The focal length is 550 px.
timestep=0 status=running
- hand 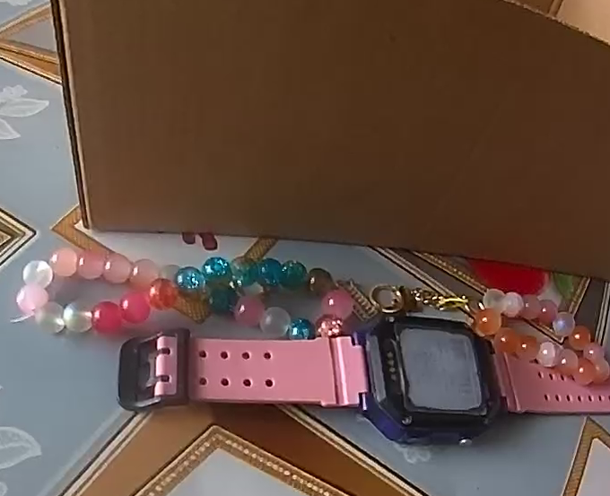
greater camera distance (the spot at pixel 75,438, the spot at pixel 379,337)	spot at pixel 379,337
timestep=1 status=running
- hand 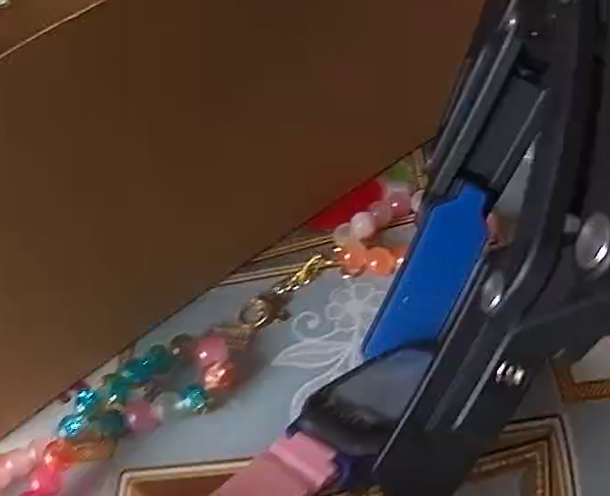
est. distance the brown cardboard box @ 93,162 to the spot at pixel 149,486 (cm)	10
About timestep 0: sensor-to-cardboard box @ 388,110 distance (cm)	16
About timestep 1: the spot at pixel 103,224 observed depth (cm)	16
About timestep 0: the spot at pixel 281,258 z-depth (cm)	20
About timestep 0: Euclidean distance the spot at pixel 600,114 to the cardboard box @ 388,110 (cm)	8
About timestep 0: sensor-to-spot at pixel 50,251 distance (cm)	18
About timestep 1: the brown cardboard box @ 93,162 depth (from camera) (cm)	15
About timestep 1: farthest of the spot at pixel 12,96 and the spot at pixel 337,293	spot at pixel 337,293
